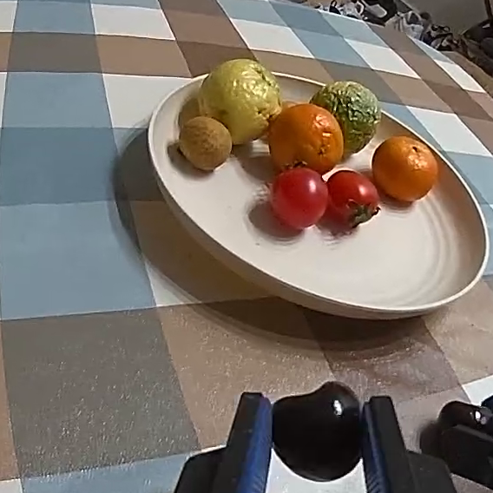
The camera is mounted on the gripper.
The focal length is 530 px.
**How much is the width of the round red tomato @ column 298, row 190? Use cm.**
~2.8 cm

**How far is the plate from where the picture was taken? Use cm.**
~29.7 cm

